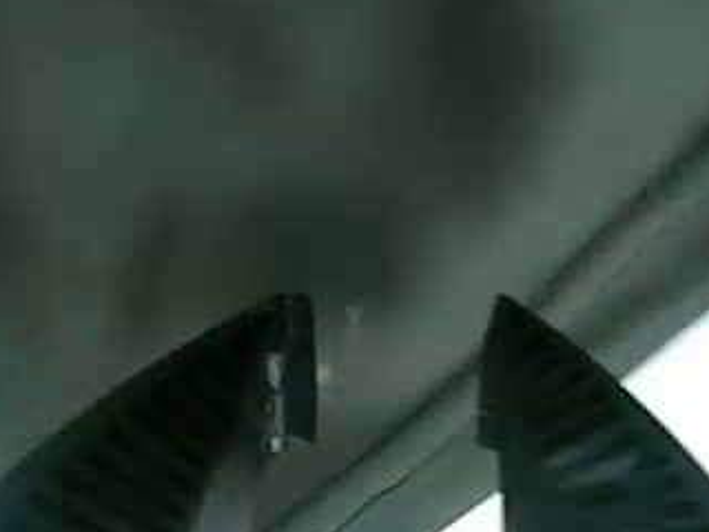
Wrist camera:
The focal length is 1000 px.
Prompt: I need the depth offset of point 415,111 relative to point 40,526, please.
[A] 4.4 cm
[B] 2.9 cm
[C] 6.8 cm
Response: [C]

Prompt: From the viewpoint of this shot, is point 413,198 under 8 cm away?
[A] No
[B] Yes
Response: [A]

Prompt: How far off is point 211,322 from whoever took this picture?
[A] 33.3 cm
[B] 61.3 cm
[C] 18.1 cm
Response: [C]

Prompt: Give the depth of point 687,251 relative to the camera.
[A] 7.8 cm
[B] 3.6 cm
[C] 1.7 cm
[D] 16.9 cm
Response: [D]

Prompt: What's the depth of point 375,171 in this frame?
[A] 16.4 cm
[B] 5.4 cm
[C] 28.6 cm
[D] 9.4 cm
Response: [A]

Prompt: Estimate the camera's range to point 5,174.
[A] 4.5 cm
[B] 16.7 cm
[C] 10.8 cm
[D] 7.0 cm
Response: [B]

